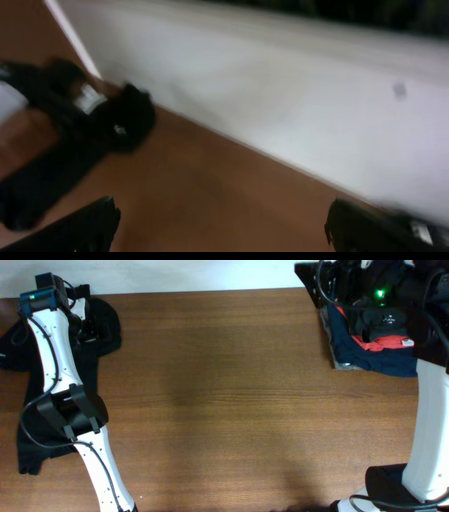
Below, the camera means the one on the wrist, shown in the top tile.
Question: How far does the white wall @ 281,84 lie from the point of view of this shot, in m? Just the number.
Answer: 0.491

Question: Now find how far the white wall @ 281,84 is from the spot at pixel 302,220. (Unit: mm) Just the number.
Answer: 342

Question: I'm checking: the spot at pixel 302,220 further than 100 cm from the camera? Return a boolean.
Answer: False

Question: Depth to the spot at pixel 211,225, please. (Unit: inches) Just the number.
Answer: 22.5

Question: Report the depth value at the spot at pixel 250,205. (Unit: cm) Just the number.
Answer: 59.9

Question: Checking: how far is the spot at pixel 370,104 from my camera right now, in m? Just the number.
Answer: 0.405

